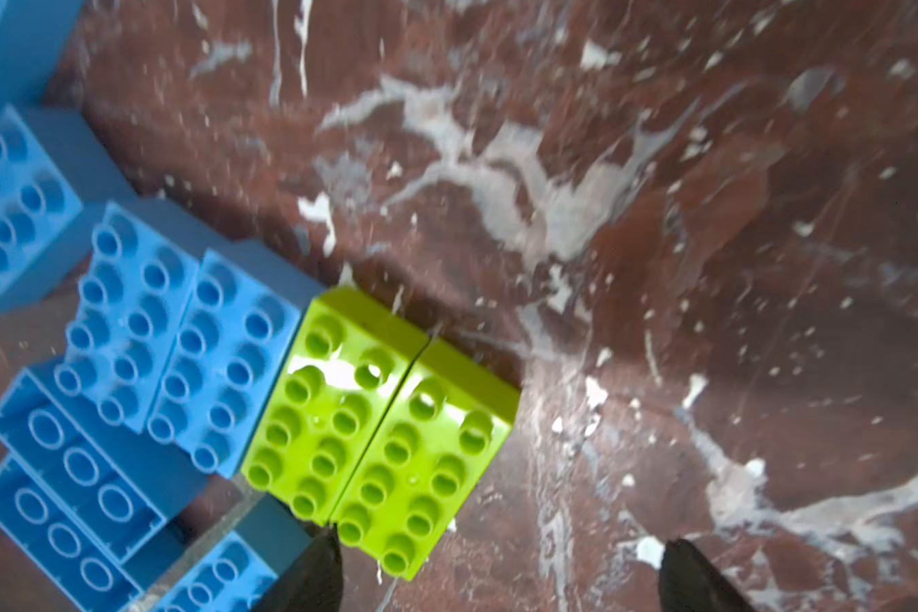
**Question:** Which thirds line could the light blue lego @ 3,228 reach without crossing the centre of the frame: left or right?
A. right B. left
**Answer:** B

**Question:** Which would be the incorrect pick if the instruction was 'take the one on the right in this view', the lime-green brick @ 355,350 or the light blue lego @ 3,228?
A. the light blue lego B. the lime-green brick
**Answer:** A

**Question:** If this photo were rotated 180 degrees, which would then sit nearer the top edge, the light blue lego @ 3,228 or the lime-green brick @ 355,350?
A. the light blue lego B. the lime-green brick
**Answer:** B

